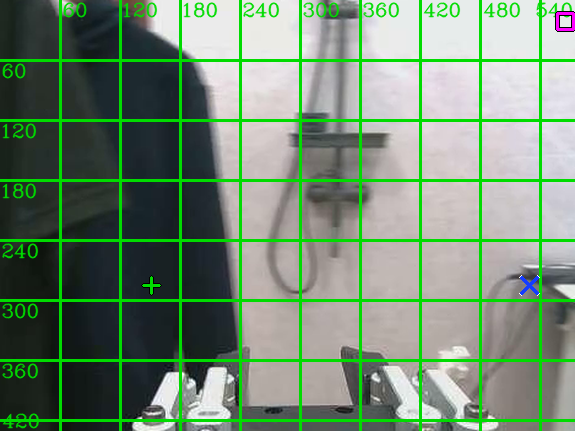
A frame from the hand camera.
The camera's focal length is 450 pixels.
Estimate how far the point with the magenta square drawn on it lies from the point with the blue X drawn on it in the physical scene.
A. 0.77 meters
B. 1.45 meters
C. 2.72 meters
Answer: A
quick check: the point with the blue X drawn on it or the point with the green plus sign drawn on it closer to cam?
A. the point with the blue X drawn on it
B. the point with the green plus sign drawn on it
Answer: B
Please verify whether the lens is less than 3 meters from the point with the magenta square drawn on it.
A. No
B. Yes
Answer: B
